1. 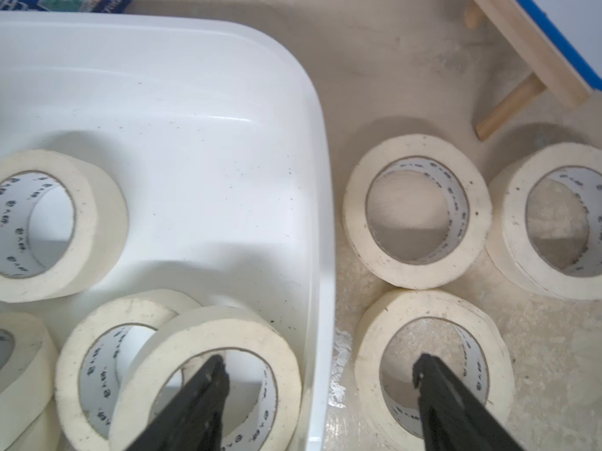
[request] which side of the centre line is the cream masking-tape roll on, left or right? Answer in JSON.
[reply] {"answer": "right"}
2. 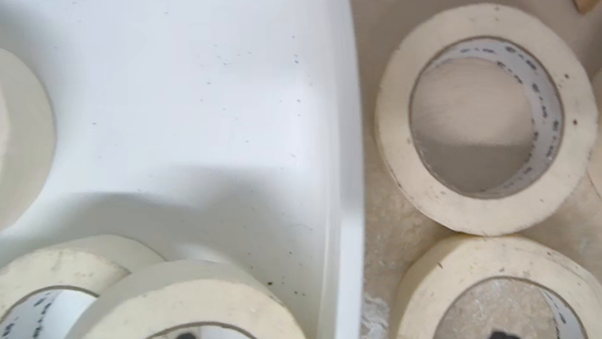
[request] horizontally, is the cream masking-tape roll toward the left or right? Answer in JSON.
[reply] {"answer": "right"}
